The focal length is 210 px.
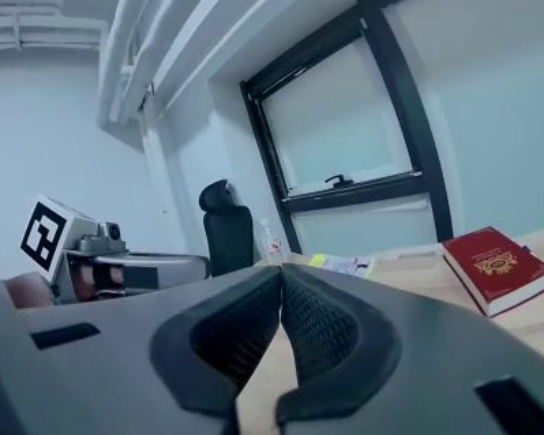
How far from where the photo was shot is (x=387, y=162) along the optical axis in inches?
36.00

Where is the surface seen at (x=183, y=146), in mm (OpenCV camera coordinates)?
(-719, -537, 1502)

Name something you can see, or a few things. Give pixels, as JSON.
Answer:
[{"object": "red book", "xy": [498, 267]}]

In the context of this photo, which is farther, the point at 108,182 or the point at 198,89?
the point at 108,182

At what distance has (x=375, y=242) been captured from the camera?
1122 mm

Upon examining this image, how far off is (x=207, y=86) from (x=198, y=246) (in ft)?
3.95

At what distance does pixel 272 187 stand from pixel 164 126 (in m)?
1.12

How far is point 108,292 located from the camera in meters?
0.16

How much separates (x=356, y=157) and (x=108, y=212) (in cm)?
184.9

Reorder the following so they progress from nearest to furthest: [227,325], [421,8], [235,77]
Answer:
1. [227,325]
2. [421,8]
3. [235,77]

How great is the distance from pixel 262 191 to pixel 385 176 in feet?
2.42

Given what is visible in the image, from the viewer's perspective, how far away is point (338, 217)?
1.22m

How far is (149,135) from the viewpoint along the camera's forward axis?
1.36m

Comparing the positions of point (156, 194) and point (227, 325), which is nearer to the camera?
point (227, 325)

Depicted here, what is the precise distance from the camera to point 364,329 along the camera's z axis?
0.192 ft

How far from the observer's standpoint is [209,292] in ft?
0.27

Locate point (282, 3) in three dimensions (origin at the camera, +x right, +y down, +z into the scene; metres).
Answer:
(0.036, -0.901, 0.572)

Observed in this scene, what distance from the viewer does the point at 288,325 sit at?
0.11m
